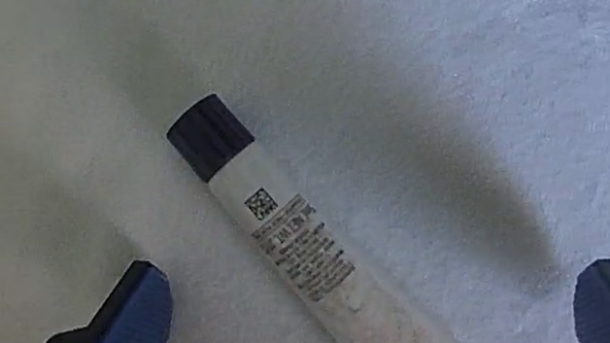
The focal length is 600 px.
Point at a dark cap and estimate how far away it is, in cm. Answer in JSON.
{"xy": [211, 138], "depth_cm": 11.1}
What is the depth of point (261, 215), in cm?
11.2
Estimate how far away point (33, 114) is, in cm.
11.3
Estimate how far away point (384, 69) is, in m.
0.119
